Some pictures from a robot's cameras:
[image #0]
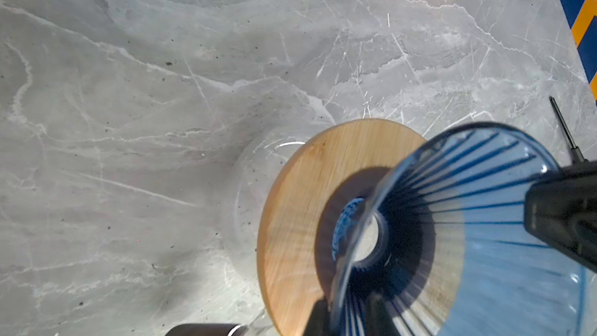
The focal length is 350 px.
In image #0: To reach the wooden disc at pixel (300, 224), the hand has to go left.
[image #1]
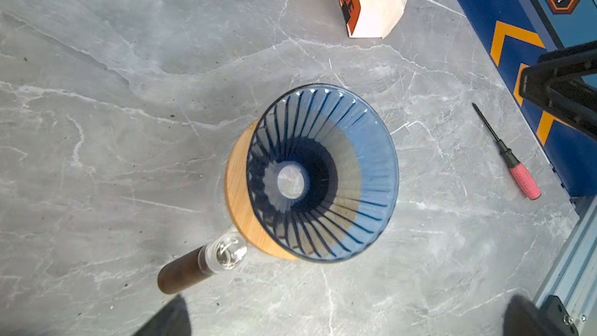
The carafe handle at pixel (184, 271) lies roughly 0.197 m from the fingertips.
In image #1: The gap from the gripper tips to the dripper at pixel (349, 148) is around 0.147 m.
